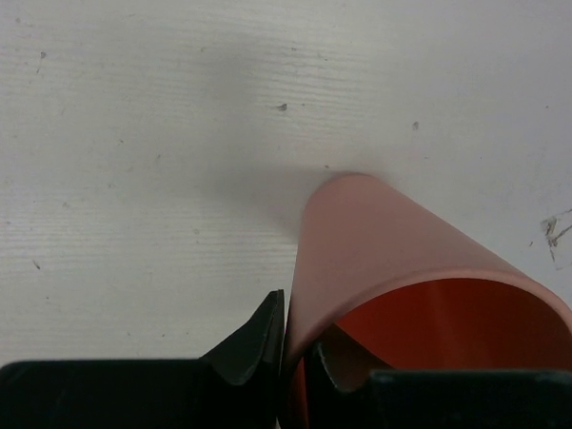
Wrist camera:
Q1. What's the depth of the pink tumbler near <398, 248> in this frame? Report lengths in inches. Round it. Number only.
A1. 4

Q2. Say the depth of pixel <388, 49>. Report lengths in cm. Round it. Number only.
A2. 19

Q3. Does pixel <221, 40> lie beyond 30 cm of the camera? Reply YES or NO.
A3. NO

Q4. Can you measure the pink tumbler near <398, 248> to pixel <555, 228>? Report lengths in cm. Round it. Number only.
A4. 21

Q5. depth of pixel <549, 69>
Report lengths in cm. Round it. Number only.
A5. 21

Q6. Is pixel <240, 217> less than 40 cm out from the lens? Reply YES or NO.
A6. YES

